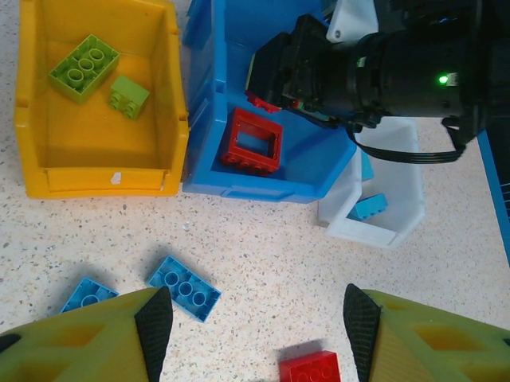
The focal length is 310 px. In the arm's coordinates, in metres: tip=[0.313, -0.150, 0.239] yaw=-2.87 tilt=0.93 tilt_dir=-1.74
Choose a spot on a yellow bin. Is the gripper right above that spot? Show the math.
Yellow bin: at (100, 171)
Going straight down, the gripper lands at: (135, 299)
Gap right in the image ≈ -0.049 m
Gap up in the image ≈ 0.100 m
Image right, in the arm's axes = (cos(yaw), sin(yaw)) = (cos(-2.87), sin(-2.87)) = (-0.963, -0.268)
Image up, in the arm's axes = (-sin(yaw), cos(yaw)) = (0.268, -0.963)
Move = gap right × image right + gap up × image up = -0.049 × (-0.963, -0.268) + 0.100 × (0.268, -0.963) = (0.074, -0.083) m
New position = tip + move = (0.313, -0.150) + (0.074, -0.083) = (0.387, -0.233) m
Length of the move = √(0.074² + (-0.083)²) = 0.111 m
Lined up (within 0.02 m)? 0.111 ≥ 0.02, so no
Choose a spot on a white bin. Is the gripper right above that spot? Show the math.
White bin: at (390, 231)
Going straight down, the gripper lands at: (135, 299)
Gap right in the image ≈ 0.295 m
Gap up in the image ≈ 0.087 m
Image right, in the arm's axes = (cos(yaw), sin(yaw)) = (cos(-2.87), sin(-2.87)) = (-0.963, -0.268)
Image up, in the arm's axes = (-sin(yaw), cos(yaw)) = (0.268, -0.963)
Move = gap right × image right + gap up × image up = 0.295 × (-0.963, -0.268) + 0.087 × (0.268, -0.963) = (-0.261, -0.163) m
New position = tip + move = (0.313, -0.150) + (-0.261, -0.163) = (0.052, -0.313) m
Length of the move = √((-0.261)² + (-0.163)²) = 0.308 m
Lined up (within 0.02 m)? 0.308 ≥ 0.02, so no
